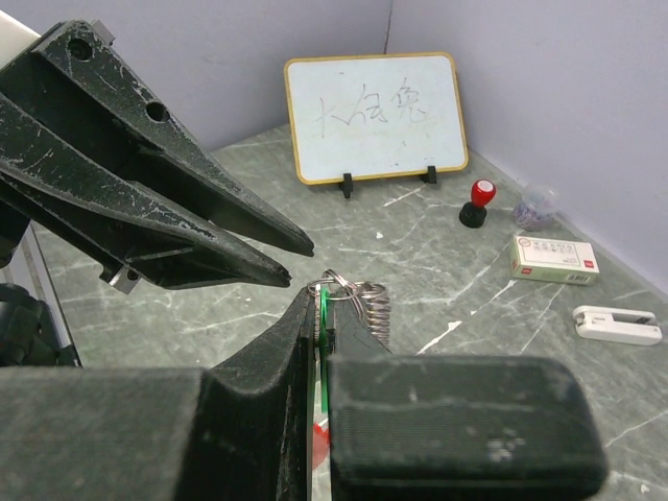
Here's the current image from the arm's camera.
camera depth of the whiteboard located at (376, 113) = 69.4 centimeters.
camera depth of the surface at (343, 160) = 67.8 centimeters.
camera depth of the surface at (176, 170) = 16.6 centimeters.
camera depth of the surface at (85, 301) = 54.7 centimeters.
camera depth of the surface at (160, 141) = 16.0 centimeters.
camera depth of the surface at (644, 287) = 60.6 centimeters.
